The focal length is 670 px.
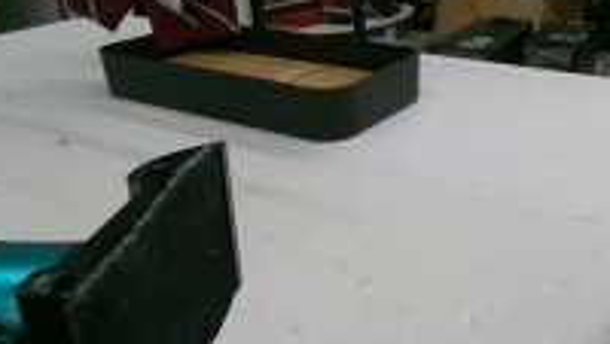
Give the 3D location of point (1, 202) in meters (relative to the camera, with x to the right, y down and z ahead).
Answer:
(-0.132, 0.013, 0.326)

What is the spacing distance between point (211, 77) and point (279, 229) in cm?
14.7

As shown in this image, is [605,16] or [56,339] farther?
[605,16]

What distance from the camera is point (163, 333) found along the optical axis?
8.0 cm

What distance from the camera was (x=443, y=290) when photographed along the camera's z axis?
0.738 feet

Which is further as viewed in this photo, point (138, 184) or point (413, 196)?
point (413, 196)

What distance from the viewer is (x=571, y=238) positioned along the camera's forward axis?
0.800ft

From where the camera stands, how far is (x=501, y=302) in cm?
21.5

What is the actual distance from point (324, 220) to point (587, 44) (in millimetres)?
1717

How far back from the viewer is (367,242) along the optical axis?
26.0 cm

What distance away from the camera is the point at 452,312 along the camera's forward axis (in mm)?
214

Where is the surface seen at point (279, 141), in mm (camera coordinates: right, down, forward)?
(-12, -17, 367)

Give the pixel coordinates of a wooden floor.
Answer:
(272, 71)

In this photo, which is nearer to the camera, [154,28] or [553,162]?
[553,162]

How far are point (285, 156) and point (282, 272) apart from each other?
108mm

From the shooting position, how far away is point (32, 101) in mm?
467

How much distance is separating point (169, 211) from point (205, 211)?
1.1cm

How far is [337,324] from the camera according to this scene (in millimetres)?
217
